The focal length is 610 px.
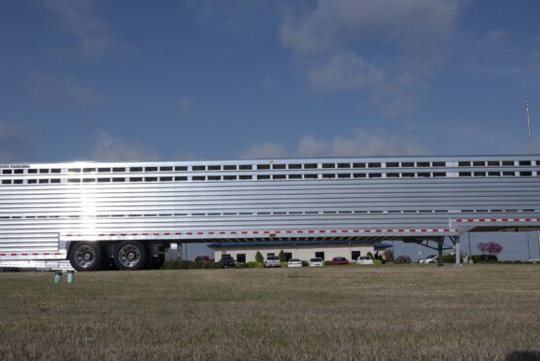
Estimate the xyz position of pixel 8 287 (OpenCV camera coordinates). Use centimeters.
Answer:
(-702, 288, 1625)

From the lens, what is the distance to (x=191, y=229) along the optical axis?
31.1 meters

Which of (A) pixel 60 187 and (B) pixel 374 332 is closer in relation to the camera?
(B) pixel 374 332

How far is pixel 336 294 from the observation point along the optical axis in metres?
13.2

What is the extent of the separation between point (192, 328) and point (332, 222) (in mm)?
23980

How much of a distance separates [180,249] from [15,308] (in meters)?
25.1

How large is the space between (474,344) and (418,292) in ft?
26.3

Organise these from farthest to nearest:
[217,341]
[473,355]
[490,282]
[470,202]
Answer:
[470,202] → [490,282] → [217,341] → [473,355]

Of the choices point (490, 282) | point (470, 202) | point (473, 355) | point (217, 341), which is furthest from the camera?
point (470, 202)

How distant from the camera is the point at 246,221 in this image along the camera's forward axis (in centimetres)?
3100

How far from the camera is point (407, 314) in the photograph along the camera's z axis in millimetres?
8741

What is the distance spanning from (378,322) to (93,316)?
4054 millimetres

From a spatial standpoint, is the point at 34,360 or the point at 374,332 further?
the point at 374,332

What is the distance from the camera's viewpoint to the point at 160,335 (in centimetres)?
676

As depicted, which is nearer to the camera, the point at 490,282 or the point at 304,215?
the point at 490,282

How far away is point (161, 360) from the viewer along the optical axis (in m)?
5.25

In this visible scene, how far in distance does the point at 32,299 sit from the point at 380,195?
21.6 m

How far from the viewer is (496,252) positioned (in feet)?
262

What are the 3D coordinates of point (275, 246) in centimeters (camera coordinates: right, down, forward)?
(49, 638, 5842)

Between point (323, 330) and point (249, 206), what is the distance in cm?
2406

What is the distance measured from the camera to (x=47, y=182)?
3126 centimetres

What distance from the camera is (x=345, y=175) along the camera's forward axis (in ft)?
102

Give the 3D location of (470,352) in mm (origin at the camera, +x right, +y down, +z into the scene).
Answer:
(1786, 1525, 5394)
